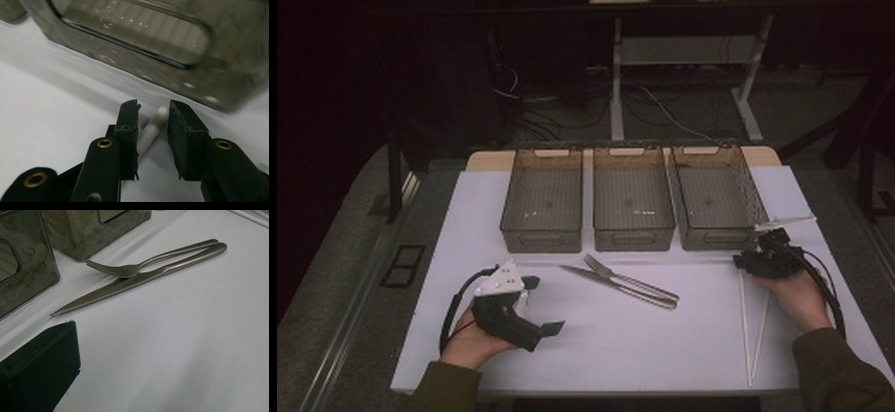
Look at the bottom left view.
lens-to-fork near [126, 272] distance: 23 cm
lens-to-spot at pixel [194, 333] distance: 18 cm
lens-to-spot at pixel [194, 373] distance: 16 cm
